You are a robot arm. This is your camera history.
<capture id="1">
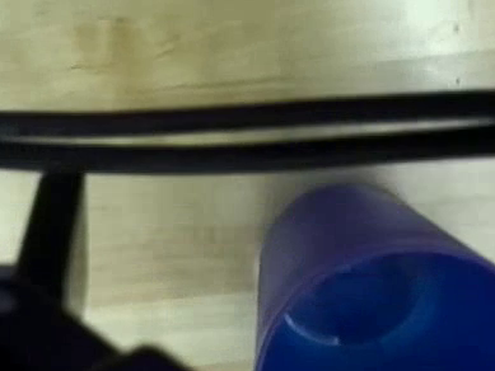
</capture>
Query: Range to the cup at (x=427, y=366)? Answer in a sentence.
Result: I'd say 329 millimeters.
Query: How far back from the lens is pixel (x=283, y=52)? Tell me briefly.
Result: Maybe 327 millimeters.
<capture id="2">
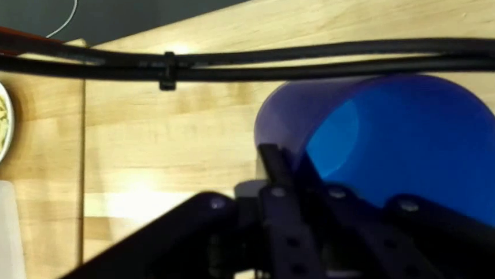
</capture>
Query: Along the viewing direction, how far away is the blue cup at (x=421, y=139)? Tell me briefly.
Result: Close to 203 millimeters.
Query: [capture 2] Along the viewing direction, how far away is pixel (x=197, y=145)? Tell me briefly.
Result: Estimated at 422 millimeters.
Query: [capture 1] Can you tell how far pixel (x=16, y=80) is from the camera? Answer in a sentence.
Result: The camera is 323 millimeters from pixel (x=16, y=80).
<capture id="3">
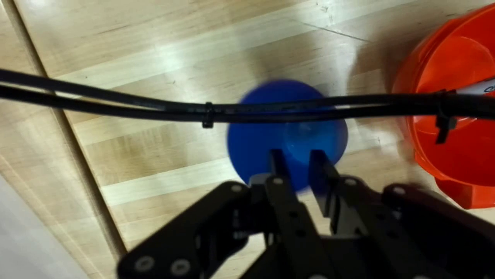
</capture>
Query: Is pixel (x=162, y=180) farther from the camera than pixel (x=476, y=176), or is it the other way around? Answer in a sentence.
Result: That would be pixel (x=162, y=180).
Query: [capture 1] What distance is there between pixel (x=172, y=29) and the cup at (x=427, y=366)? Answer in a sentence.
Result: My estimate is 145 millimeters.
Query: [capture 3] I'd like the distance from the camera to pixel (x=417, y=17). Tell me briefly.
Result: Around 266 millimeters.
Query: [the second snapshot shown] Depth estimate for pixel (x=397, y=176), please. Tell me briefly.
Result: 215 millimeters from the camera.
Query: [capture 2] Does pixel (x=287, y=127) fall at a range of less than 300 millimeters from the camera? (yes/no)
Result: Yes
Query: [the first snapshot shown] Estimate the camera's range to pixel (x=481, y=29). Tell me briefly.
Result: 330 millimeters or so.
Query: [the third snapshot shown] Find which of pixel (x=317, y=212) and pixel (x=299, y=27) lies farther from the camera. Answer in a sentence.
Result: I'd go with pixel (x=317, y=212).
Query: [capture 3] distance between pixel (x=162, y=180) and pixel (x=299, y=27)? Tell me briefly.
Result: roughly 222 millimeters
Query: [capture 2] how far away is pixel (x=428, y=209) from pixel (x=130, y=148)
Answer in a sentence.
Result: I'd say 386 millimeters.
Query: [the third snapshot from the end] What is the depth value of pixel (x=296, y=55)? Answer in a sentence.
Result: That's 328 millimeters.
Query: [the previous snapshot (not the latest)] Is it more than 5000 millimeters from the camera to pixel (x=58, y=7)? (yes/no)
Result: No
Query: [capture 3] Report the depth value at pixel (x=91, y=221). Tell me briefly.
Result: 348 millimeters, roughly.
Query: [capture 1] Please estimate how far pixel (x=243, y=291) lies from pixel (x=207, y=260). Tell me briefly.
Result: Around 18 millimeters.
